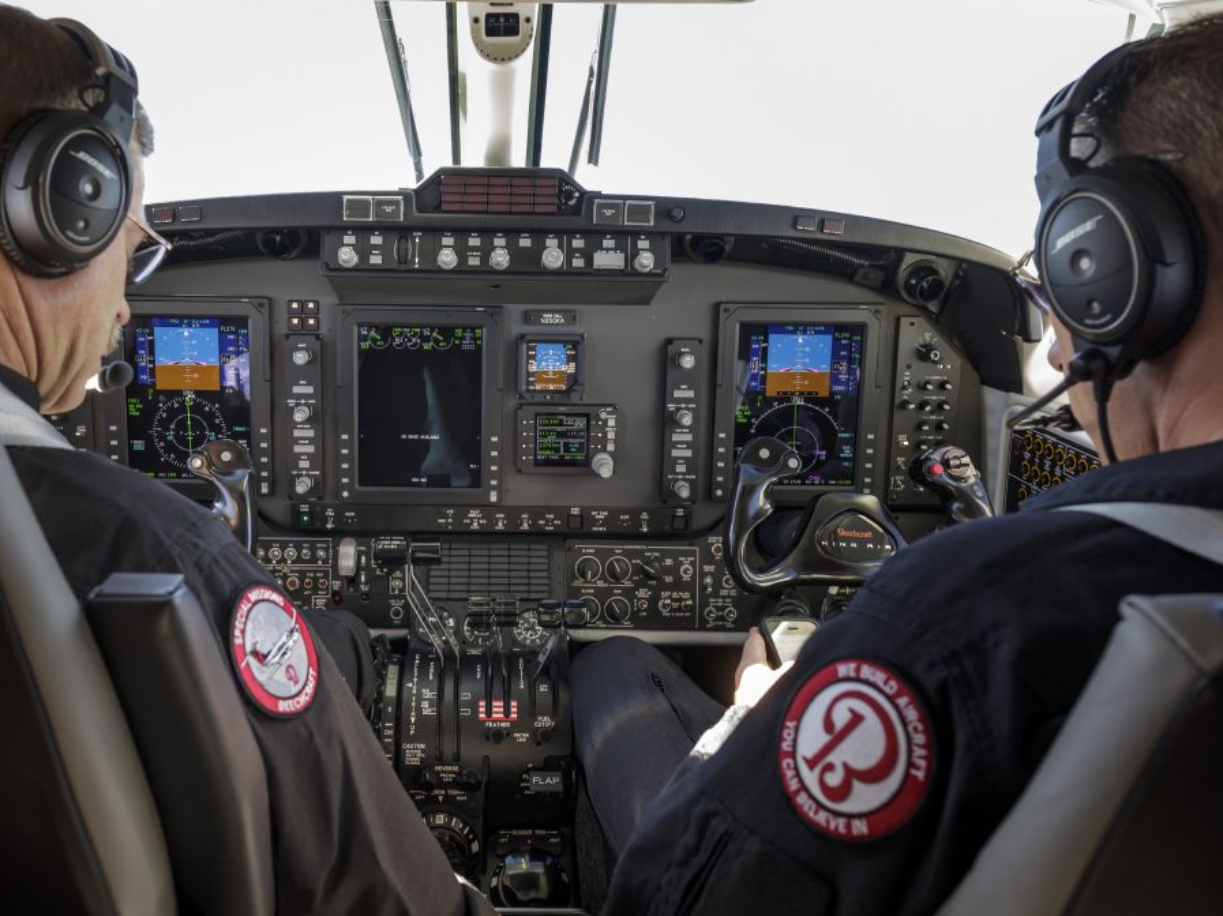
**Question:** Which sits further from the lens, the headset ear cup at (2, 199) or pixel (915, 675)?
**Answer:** The headset ear cup at (2, 199).

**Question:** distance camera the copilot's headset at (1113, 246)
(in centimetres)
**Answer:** 52.5 centimetres.

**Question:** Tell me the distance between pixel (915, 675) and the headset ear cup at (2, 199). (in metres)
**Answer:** 0.523 metres.

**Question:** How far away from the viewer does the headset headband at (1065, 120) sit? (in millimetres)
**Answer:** 582 millimetres.

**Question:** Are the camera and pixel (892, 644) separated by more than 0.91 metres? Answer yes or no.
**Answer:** No.

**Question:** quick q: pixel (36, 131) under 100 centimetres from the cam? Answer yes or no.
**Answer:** Yes.

